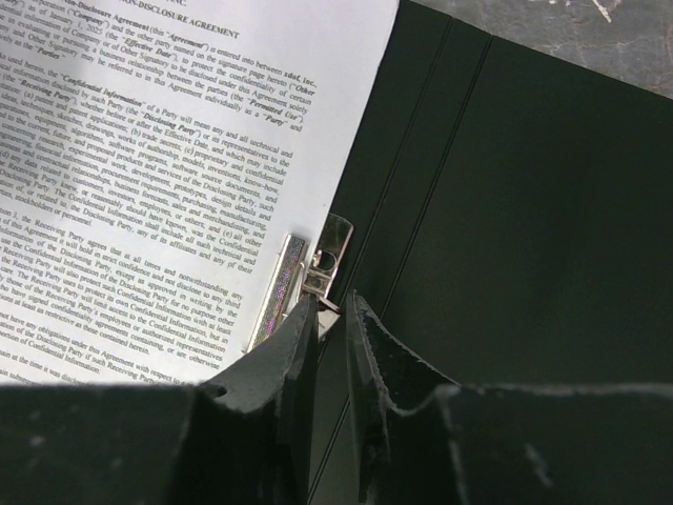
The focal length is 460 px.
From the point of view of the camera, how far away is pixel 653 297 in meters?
0.208

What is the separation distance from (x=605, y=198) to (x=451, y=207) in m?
0.070

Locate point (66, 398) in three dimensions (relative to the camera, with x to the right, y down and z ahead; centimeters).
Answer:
(-2.0, 1.1, 3.3)

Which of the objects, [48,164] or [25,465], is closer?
[25,465]

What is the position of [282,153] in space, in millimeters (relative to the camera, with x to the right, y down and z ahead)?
(-25, -46, 209)

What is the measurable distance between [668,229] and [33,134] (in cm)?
30.0

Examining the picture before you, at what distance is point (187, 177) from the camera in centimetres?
21.1

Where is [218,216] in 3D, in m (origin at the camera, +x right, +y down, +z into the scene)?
(-0.055, -0.017, 0.210)

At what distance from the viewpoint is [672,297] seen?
8.17 inches

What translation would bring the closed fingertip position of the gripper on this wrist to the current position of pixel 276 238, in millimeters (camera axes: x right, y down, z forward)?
(-26, -24, 61)

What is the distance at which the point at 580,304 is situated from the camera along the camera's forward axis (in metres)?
0.209

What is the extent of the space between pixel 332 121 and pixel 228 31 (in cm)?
6.4

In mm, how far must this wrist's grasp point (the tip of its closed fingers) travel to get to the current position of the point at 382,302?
65

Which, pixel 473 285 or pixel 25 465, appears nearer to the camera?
pixel 25 465

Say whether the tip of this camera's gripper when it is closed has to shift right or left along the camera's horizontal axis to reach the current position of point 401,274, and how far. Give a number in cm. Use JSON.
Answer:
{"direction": "right", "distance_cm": 3.1}

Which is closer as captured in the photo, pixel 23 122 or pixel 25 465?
pixel 25 465

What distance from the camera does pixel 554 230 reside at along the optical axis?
20.8 cm

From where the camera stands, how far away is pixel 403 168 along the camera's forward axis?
209 millimetres

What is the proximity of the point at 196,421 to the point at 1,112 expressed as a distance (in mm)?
246

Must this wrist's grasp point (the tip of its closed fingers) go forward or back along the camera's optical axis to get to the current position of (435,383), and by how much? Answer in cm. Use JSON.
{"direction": "back", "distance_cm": 7.0}

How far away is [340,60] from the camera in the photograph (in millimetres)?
207

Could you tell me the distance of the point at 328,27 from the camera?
0.678 ft

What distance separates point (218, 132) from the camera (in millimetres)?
209

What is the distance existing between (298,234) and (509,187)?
0.099 meters

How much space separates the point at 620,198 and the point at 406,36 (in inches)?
4.84
